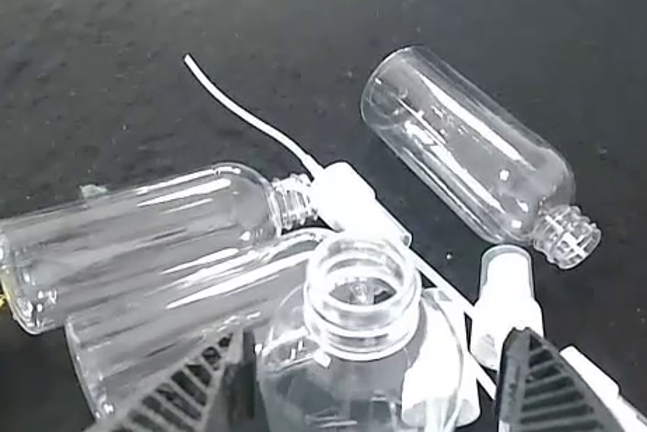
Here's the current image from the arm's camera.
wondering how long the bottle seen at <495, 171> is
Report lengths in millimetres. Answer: 110mm
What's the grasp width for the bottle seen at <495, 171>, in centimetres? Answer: 3.9cm
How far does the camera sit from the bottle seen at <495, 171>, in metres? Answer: 0.229m
